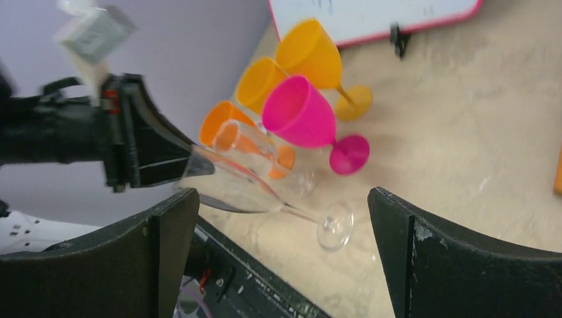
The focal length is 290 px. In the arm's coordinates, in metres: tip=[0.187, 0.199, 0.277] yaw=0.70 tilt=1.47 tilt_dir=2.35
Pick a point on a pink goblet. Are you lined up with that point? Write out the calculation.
Pink goblet: pixel (293, 124)
Going straight down, the gripper lands at: (440, 271)
Gap right in the image ≈ -0.078 m
Gap up in the image ≈ 0.154 m
Image right, in the arm's axes = (cos(yaw), sin(yaw)) = (cos(0.70), sin(0.70)) = (0.765, 0.644)
Image up, in the arm's axes = (-sin(yaw), cos(yaw)) = (-0.644, 0.765)
Move = gap right · image right + gap up · image up = -0.078 · (0.765, 0.644) + 0.154 · (-0.644, 0.765) = (-0.159, 0.068) m
Target = tip + move = (0.187, 0.199) + (-0.159, 0.068) = (0.028, 0.267) m
Distance to move = √((-0.159)² + 0.068²) = 0.173 m
Lined up (within 0.02 m)? 0.173 ≥ 0.02, so no
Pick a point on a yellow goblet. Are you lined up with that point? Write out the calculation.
Yellow goblet: pixel (307, 54)
Going straight down, the gripper lands at: (440, 271)
Gap right in the image ≈ -0.054 m
Gap up in the image ≈ 0.261 m
Image right, in the arm's axes = (cos(yaw), sin(yaw)) = (cos(0.70), sin(0.70)) = (0.765, 0.644)
Image up, in the arm's axes = (-sin(yaw), cos(yaw)) = (-0.644, 0.765)
Move = gap right · image right + gap up · image up = -0.054 · (0.765, 0.644) + 0.261 · (-0.644, 0.765) = (-0.209, 0.165) m
Target = tip + move = (0.187, 0.199) + (-0.209, 0.165) = (-0.022, 0.364) m
Distance to move = √((-0.209)² + 0.165²) = 0.266 m
Lined up (within 0.02 m)? 0.266 ≥ 0.02, so no
